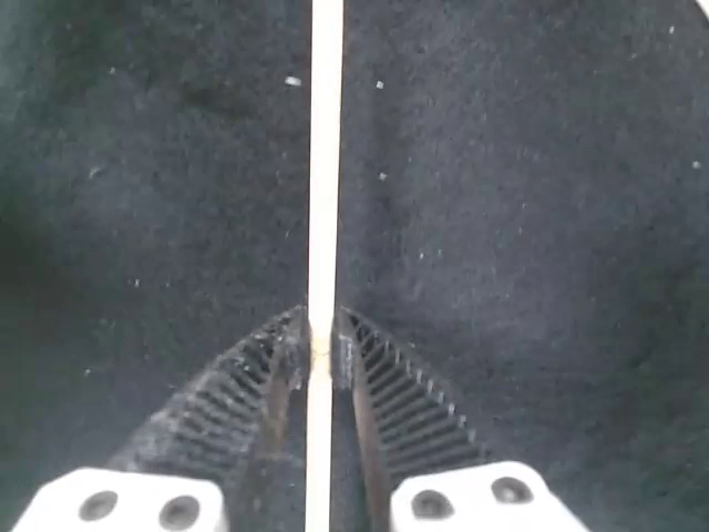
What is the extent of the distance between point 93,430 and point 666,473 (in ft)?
0.572

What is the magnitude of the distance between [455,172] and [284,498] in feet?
0.359

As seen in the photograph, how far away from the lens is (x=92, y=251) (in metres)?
0.143

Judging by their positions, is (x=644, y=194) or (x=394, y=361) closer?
(x=394, y=361)

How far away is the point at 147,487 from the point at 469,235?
101 millimetres

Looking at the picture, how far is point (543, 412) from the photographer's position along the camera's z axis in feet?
0.496

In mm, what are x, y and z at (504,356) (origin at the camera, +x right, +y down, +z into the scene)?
(46, 29, 148)

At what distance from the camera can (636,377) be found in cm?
15.0

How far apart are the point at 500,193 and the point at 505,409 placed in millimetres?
64

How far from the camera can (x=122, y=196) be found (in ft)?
0.462

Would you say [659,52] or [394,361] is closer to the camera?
[394,361]

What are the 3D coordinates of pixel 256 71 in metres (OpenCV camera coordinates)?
(-0.025, -0.051, 0.136)

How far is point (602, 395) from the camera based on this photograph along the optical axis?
151mm

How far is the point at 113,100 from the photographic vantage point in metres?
0.137

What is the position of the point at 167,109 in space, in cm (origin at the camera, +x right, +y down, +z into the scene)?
(-4.9, -4.1, 13.8)

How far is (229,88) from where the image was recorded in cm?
13.7

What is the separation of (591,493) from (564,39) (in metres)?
0.134

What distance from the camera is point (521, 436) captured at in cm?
15.2

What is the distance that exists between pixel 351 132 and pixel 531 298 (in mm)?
70

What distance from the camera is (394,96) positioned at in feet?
0.449

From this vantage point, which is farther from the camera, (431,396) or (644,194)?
(644,194)
